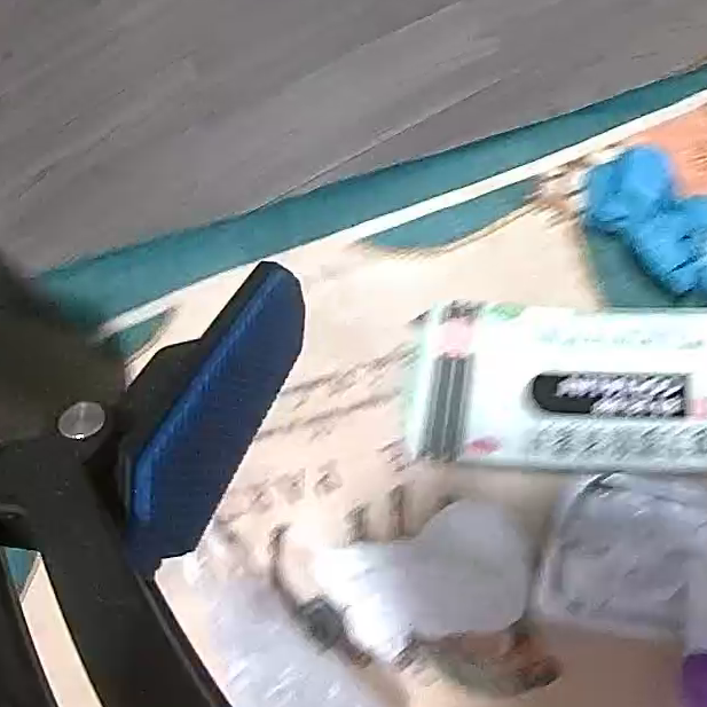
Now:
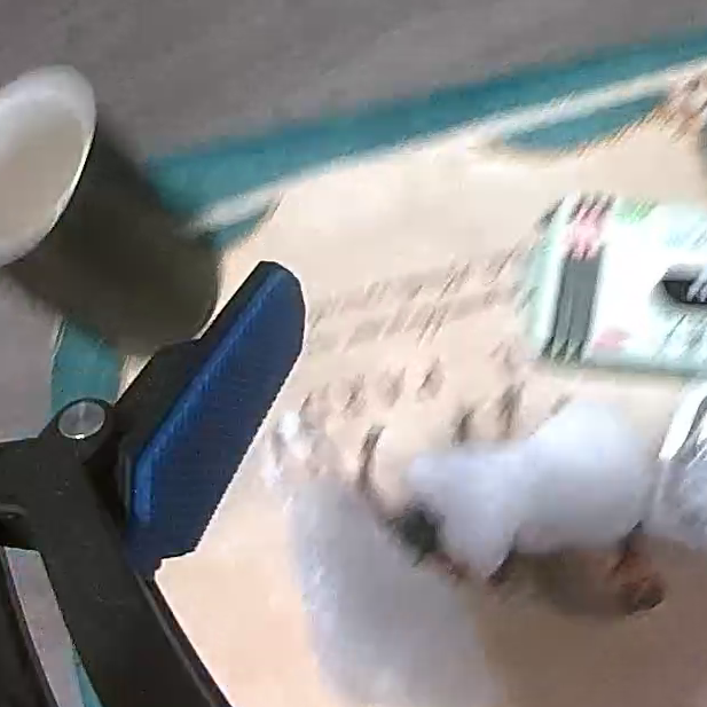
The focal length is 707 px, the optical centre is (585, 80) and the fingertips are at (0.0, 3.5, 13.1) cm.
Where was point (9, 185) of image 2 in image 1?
out of view
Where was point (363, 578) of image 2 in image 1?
[280, 663]
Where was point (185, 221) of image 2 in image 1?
[90, 330]
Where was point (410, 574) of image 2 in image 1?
[321, 659]
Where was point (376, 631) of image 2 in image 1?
out of view
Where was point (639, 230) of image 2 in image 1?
[510, 332]
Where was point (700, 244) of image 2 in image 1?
[568, 345]
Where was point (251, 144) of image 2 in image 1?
[147, 249]
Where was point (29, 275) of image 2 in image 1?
out of view
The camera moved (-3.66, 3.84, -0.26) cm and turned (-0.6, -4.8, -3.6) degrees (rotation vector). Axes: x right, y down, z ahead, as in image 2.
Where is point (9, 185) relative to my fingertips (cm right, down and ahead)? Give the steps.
Match in image 1: out of view, so can't triangulate
Depth ~ 20.7 cm
Right of the camera ~ -22.7 cm
Down from the camera ~ 4.1 cm
Offset = (right, down, depth) - fingertips = (-22.7, 4.1, 20.7) - (0.0, 3.5, 13.1) = (-22.7, 0.6, 7.6) cm
Would closing now pinch that exact spot? no
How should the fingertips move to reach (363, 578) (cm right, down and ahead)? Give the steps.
Match in image 1: (280, 663)
Lens distortion: too large to triangulate
Depth ~ 17.1 cm
Right of the camera ~ -6.9 cm
Down from the camera ~ 15.4 cm
Offset = (right, down, depth) - fingertips = (-6.9, 15.4, 17.1) - (0.0, 3.5, 13.1) = (-6.9, 11.9, 4.0) cm
Would closing now pinch that exact spot? no
